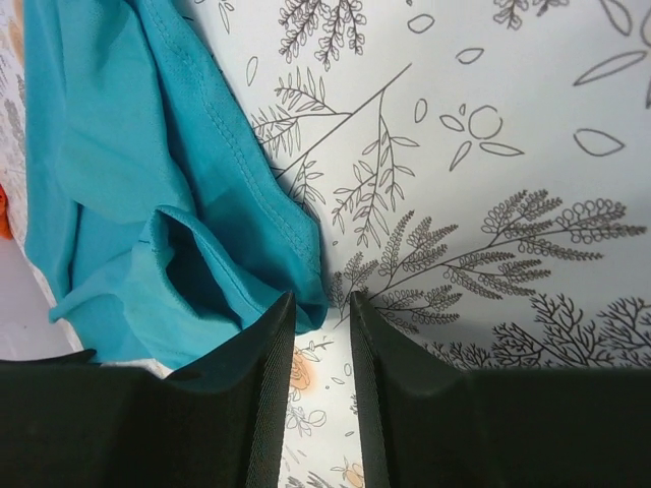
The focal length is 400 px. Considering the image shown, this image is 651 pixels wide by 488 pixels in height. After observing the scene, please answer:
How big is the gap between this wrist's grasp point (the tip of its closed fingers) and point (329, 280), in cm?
1.2

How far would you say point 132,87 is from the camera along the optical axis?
185 millimetres

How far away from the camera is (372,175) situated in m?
0.125

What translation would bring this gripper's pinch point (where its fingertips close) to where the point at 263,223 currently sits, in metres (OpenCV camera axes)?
(-0.024, -0.029, 0.014)

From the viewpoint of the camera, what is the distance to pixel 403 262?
13.0 cm

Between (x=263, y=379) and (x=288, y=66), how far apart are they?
3.95 inches

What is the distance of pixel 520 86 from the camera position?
3.45 inches

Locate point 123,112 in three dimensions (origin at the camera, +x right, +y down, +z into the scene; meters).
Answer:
(-0.100, -0.067, 0.196)

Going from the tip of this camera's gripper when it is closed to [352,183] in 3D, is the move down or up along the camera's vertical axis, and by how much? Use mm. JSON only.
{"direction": "up", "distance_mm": 40}

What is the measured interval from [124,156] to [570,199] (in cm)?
20.6

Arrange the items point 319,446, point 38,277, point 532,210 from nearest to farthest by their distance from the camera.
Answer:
point 532,210, point 319,446, point 38,277

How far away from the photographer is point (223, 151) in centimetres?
16.5

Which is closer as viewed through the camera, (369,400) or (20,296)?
(369,400)

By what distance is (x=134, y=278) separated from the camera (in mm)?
248

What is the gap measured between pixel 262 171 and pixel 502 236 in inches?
3.54

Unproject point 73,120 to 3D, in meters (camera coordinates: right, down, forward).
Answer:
(-0.152, -0.077, 0.238)

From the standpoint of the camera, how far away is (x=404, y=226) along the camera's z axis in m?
0.124

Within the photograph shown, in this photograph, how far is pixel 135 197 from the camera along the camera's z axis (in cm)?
21.8

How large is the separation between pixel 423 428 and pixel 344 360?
0.125 meters

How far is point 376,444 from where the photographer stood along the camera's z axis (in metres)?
0.074

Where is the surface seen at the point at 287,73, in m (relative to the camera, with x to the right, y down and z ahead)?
(-0.013, -0.058, 0.132)

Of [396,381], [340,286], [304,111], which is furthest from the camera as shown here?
[340,286]

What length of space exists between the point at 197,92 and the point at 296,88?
0.169ft

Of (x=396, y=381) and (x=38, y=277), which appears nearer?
(x=396, y=381)

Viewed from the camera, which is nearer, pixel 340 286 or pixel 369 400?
pixel 369 400

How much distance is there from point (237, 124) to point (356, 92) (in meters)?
0.058

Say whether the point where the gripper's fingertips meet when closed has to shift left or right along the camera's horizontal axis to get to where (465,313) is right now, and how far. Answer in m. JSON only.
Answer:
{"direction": "right", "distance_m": 0.044}
